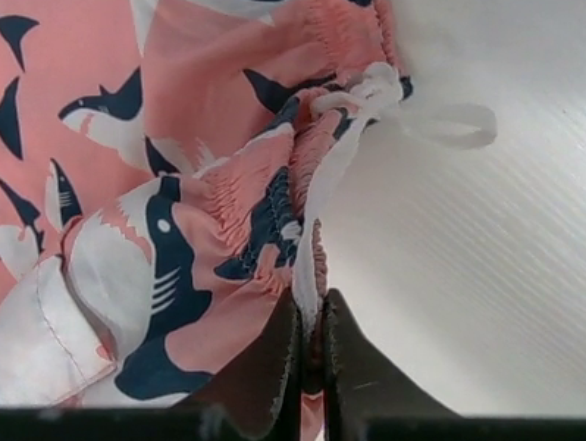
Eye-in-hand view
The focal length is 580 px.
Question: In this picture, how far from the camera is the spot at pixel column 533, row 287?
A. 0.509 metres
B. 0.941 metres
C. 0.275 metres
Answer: C. 0.275 metres

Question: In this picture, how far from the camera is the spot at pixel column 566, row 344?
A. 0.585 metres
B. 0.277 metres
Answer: B. 0.277 metres

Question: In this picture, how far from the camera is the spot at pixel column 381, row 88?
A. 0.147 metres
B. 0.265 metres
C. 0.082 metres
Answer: B. 0.265 metres

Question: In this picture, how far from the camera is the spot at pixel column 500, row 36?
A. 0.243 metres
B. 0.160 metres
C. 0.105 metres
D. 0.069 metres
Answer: A. 0.243 metres

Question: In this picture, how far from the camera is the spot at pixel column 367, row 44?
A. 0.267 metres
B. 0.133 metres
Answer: A. 0.267 metres

